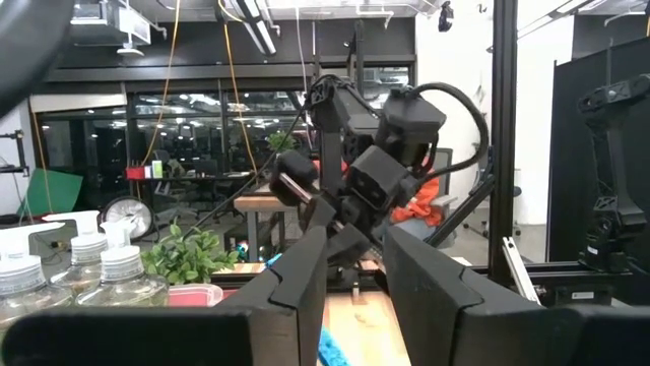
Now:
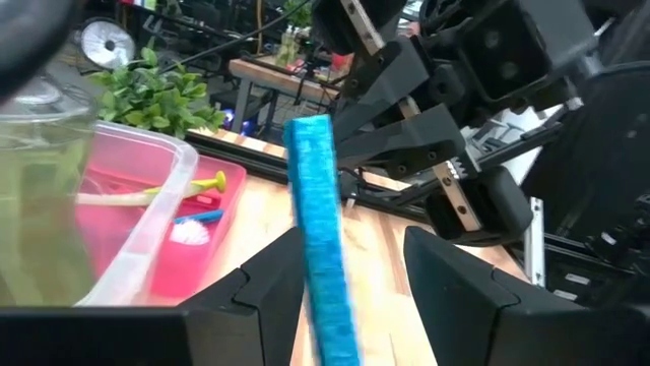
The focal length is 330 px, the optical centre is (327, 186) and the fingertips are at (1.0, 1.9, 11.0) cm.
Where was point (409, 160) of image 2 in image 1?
[347, 254]
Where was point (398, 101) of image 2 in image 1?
[327, 225]
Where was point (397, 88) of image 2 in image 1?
[321, 222]
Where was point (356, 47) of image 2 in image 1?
[299, 203]
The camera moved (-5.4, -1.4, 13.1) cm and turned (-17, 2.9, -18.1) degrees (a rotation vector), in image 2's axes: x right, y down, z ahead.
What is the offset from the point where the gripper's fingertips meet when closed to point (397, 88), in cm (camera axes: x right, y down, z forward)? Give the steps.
Match in image 1: (321, 222)
Lens distortion: small
With the camera's turn undone = (321, 222) rotated by (17, -2.9, 18.1) degrees = (309, 118)
Shift in x = 309 - 397 = -88 px
Pixels from centre = 309 - 327 = -18 px
Depth = (focal length * move right - pixels from centre * move ahead) / shift = (330 * (-5.4) - (-18) * 13.1) / (-88) = (-1782 - (-235.8)) / (-88) = -1546.2 / (-88) = 17.6 cm
Right of the camera = (x - centre x) * depth / focal length = (397 - 327) * 17.6 / 330 = 3.7 cm
Down from the camera = (y - centre y) * depth / focal length = (88 - 186) * 17.6 / 330 = -5.2 cm
From the fingertips = (right, down, depth) - fingertips = (3.7, -5.2, 17.6) - (1.0, 1.9, 11.0) = (2.7, -7.1, 6.6) cm
Between the fingers? no
